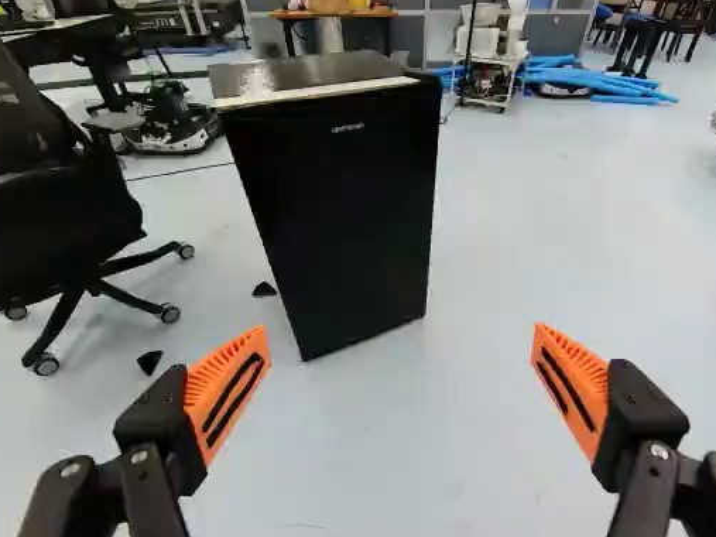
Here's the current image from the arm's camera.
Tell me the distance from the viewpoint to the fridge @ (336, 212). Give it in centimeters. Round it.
It's about 80 centimeters away.
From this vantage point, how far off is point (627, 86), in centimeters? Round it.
I'd estimate 277 centimeters.
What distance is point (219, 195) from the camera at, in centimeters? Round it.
200 centimeters.
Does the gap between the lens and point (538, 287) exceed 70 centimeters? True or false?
true
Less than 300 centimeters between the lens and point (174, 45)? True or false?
false
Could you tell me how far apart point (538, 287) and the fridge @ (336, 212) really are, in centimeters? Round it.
Roughly 92 centimeters in a straight line.
